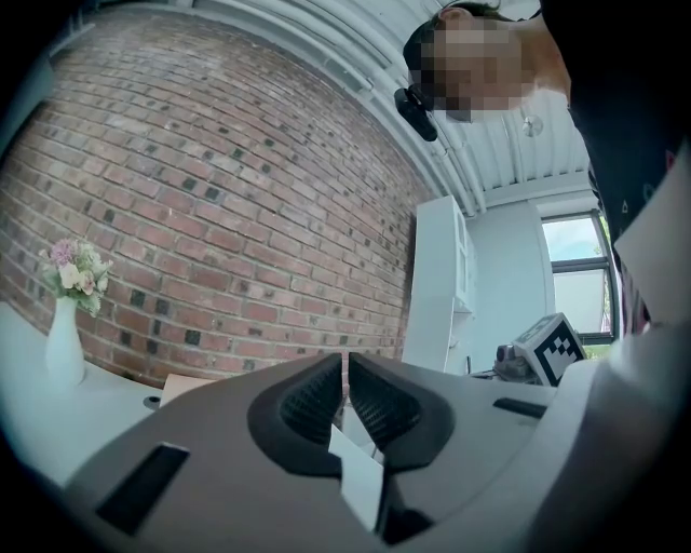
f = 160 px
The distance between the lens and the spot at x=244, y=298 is 45.5 cm.
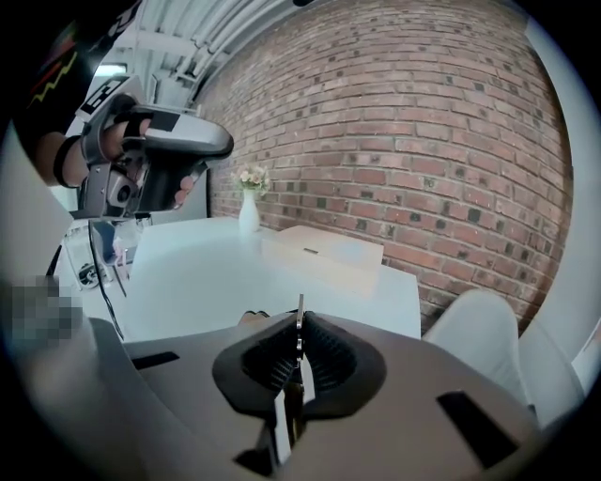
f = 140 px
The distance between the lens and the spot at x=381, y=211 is 45.5 cm.
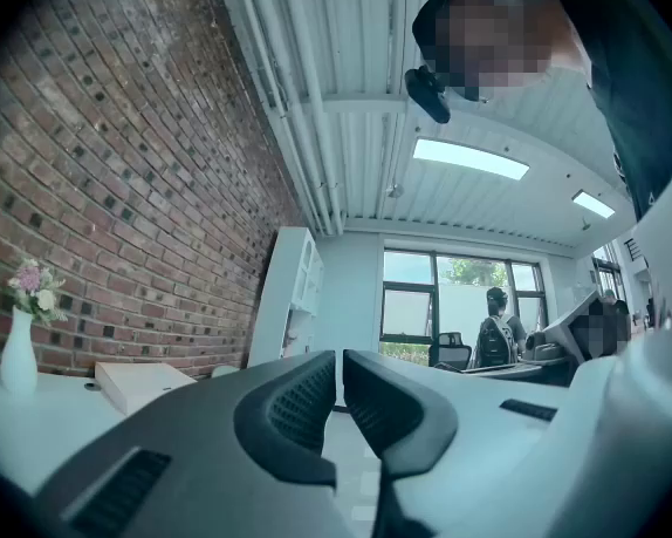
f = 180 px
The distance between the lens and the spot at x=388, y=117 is 142.0 cm.
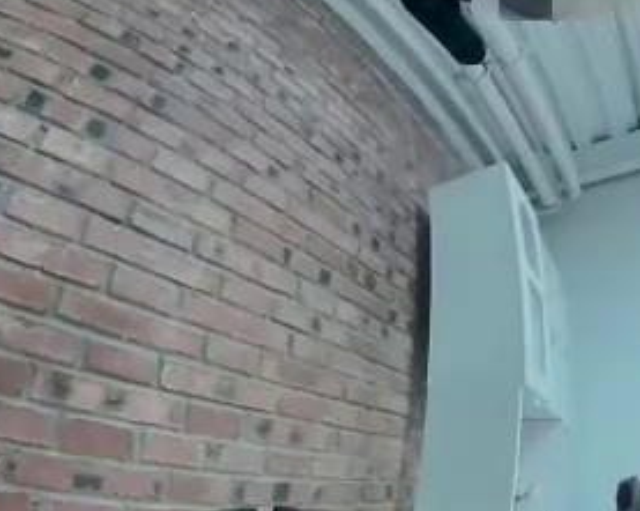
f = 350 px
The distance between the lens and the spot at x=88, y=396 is 40.3 cm.
